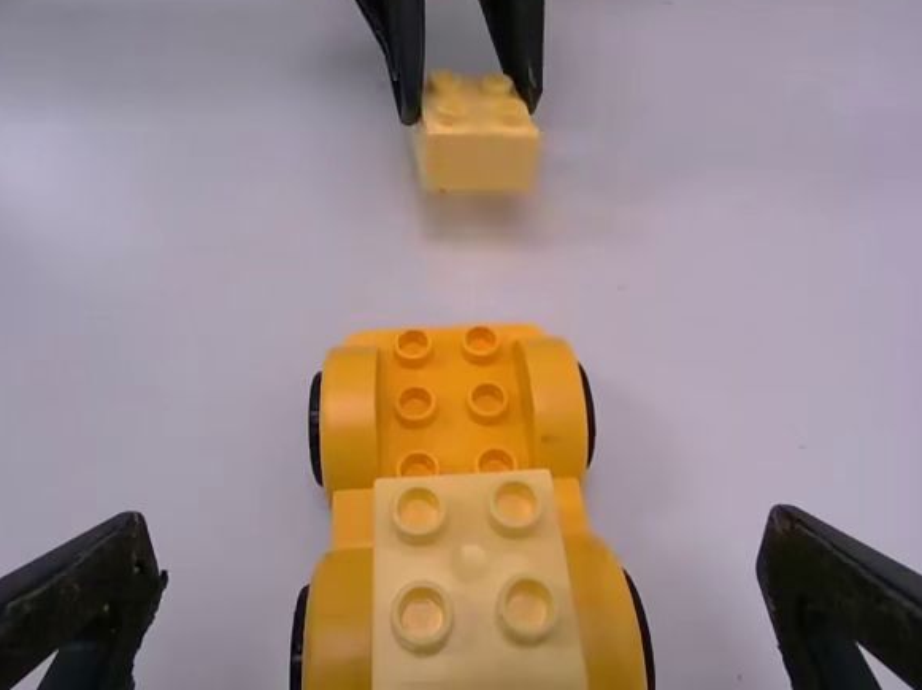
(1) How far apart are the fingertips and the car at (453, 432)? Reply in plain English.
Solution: The car at (453, 432) lies roughly 4.3 cm from the fingertips.
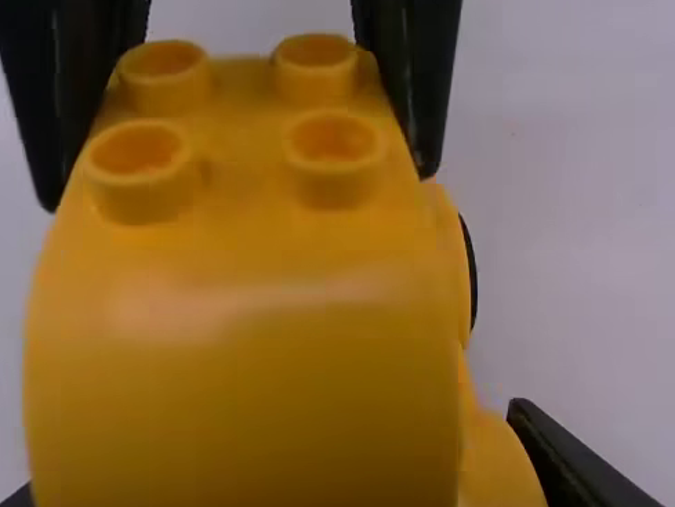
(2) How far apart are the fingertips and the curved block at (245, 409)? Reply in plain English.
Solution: The curved block at (245, 409) lies roughly 5.7 cm from the fingertips.
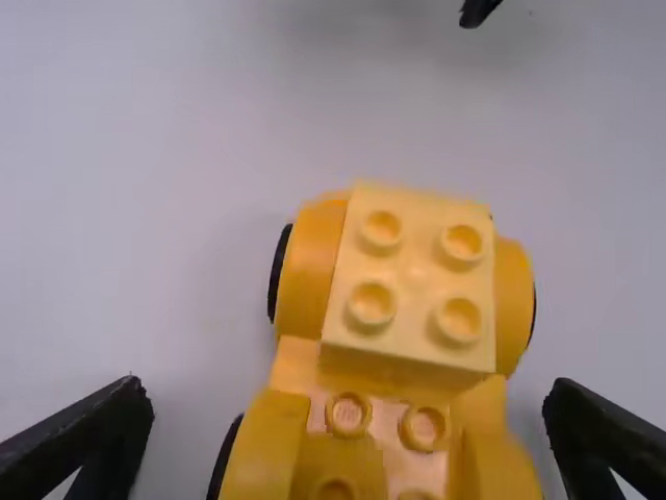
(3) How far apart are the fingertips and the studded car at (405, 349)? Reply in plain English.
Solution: The studded car at (405, 349) lies roughly 3.7 cm from the fingertips.
